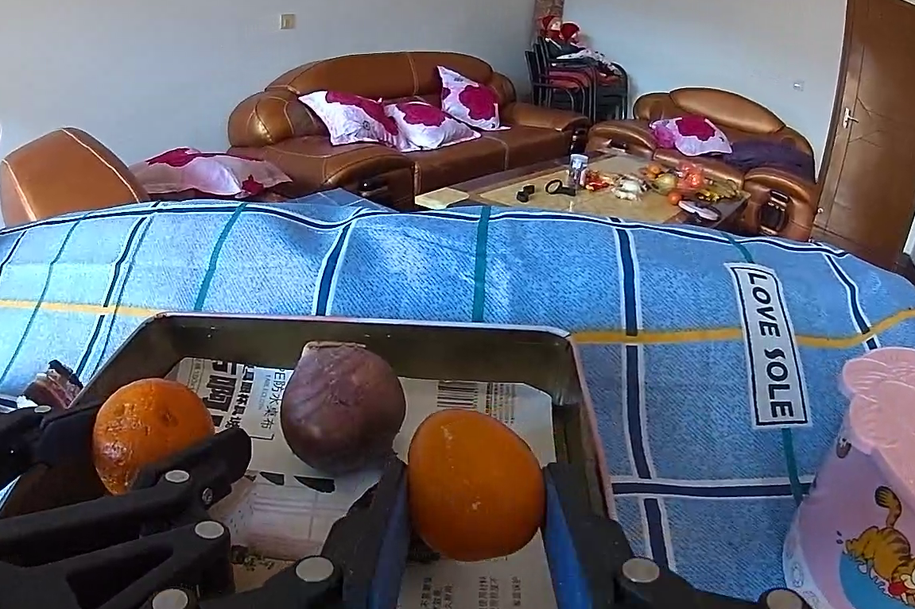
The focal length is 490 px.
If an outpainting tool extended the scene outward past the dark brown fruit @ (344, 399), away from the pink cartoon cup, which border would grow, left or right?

left

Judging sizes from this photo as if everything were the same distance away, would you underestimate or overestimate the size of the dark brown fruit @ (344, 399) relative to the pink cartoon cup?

underestimate

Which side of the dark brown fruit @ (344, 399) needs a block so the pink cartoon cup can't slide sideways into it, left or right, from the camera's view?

right

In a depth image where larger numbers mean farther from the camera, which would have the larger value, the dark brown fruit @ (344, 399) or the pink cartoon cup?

the dark brown fruit

